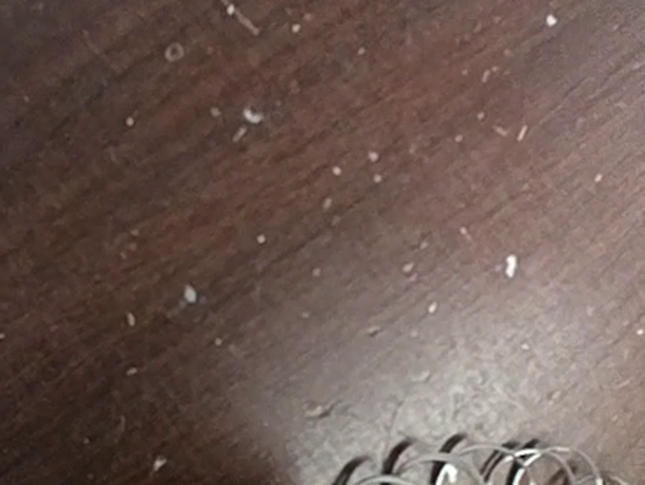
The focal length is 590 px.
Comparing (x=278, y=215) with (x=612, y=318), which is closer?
(x=278, y=215)

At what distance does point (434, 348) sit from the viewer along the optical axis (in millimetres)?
129

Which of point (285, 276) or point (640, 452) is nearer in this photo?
point (285, 276)

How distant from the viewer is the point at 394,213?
13.0cm

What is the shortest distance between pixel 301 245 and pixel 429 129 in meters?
0.042

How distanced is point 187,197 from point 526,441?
9.7 centimetres

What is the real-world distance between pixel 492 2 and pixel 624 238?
0.237 ft

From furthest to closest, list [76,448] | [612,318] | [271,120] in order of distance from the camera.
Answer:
1. [612,318]
2. [271,120]
3. [76,448]

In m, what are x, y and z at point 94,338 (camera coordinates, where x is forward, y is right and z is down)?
(0.108, -0.044, 0.018)

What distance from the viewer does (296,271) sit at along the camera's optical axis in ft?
0.399

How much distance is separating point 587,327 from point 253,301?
8.6cm

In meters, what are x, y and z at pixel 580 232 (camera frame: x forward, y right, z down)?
(0.145, 0.067, -0.003)

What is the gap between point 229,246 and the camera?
118mm

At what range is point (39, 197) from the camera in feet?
0.356

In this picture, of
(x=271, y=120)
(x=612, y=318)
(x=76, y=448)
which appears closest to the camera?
(x=76, y=448)

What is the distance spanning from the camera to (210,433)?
0.112 meters

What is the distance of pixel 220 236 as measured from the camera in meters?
0.118

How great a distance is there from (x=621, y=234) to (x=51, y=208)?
141mm

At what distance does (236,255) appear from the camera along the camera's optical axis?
0.118m

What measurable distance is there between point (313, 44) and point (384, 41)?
0.69 inches

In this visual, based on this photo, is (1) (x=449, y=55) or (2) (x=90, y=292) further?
(1) (x=449, y=55)

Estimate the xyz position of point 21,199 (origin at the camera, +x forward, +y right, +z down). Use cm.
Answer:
(10.7, -6.0, -0.9)

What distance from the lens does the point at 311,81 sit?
5.05 inches
